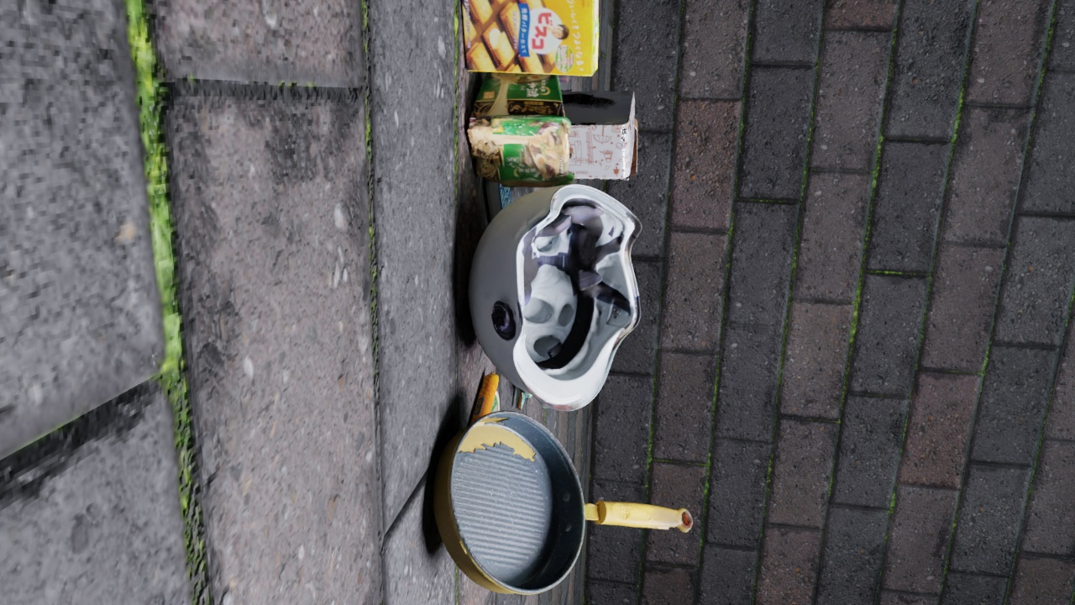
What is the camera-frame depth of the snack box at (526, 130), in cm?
88.9
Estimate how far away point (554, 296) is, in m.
0.85
